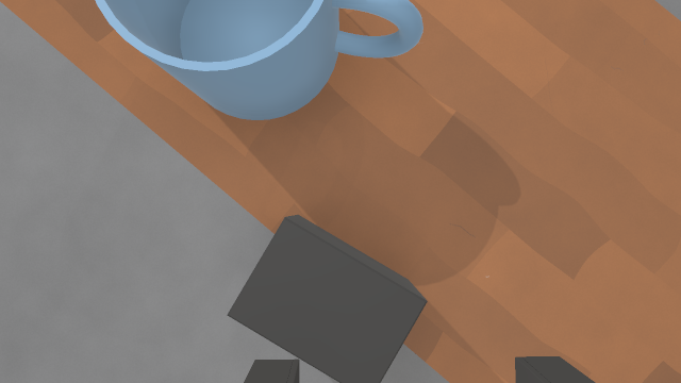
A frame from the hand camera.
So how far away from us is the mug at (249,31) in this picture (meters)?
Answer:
Estimated at 0.231 meters.
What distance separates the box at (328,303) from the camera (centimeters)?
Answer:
Somewhere near 17.6 centimeters.
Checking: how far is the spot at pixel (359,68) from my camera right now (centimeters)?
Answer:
Estimated at 23.4 centimeters.
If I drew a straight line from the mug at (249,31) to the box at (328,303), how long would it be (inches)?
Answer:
I'd say 5.7 inches.
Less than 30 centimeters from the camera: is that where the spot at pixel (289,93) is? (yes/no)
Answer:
yes
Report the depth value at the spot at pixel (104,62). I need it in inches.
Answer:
Approximately 9.3 inches.
